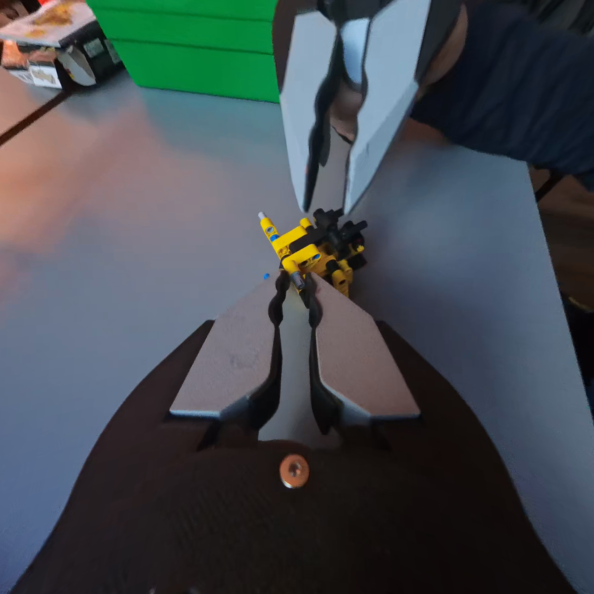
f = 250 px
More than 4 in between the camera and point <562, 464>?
Yes
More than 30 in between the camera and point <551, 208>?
Yes
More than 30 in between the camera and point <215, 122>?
No
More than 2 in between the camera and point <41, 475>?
Yes
